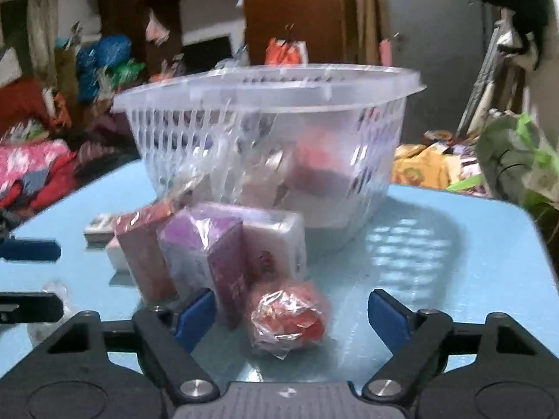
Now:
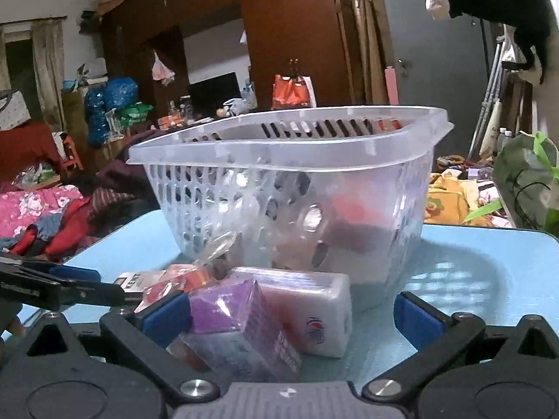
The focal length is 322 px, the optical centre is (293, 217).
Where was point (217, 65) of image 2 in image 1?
[213, 27]
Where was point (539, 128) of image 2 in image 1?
[529, 113]
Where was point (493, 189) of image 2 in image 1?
[476, 166]
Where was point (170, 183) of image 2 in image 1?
[149, 129]
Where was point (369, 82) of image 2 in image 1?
[363, 53]
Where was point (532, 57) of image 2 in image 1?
[528, 43]
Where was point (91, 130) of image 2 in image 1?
[82, 88]
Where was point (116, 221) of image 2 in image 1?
[99, 172]
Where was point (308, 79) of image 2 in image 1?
[302, 44]
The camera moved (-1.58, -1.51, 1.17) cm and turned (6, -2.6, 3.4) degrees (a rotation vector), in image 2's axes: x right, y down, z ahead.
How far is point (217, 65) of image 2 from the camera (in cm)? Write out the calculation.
Match in image 1: (213, 27)
Lens distortion: too large to triangulate
Depth by eye ≈ 288.0 cm
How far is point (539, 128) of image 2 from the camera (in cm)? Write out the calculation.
Match in image 1: (529, 113)
Lens distortion: too large to triangulate
Depth by eye ≈ 100.7 cm
